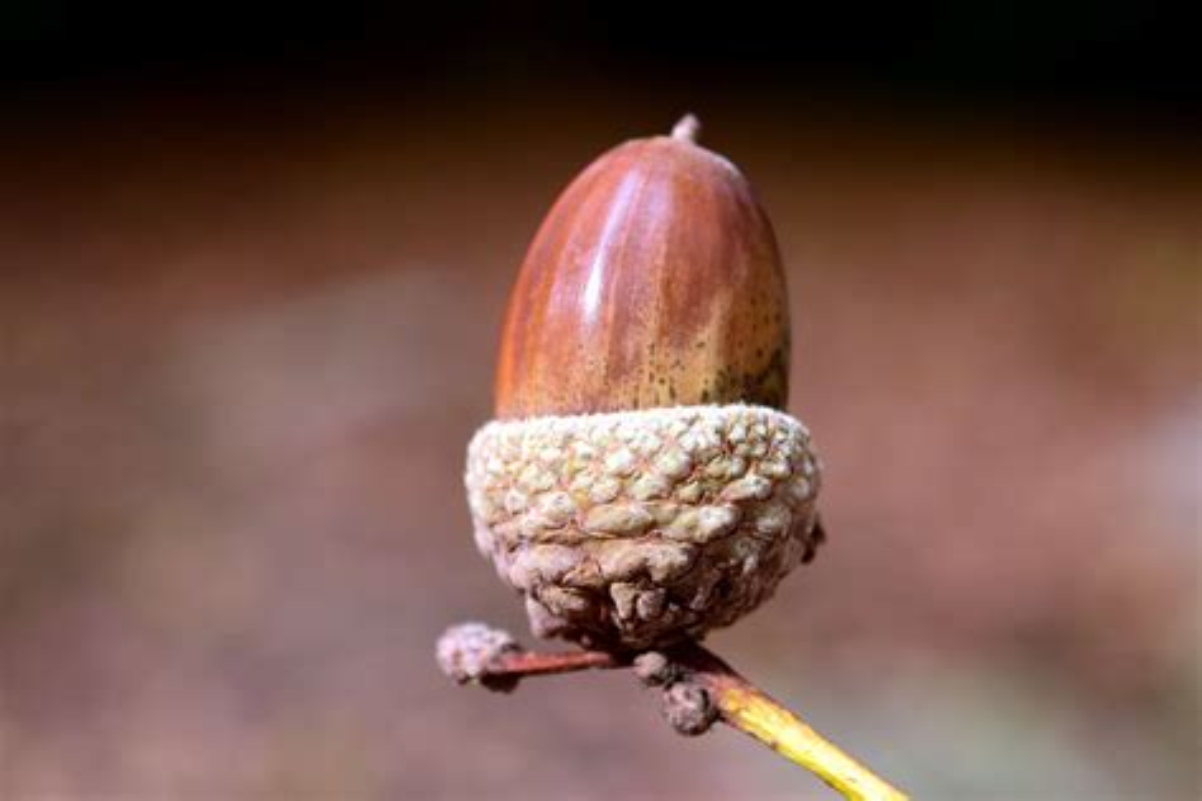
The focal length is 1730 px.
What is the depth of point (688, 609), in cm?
8.7
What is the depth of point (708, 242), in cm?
9.0
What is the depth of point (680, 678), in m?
0.088
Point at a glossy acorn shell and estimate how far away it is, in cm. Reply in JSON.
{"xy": [647, 292], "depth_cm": 8.8}
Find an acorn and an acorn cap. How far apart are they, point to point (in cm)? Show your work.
Acorn: at (645, 406), depth ≈ 8.7 cm
Acorn cap: at (645, 518), depth ≈ 8.4 cm
Offset across the image ≈ 0.5 cm
Depth offset = 8.7 - 8.4 = 0.3 cm
Straight-line distance = √(offset across the image² + depth offset²) = √(0.5² + 0.3²) = 0.6 cm
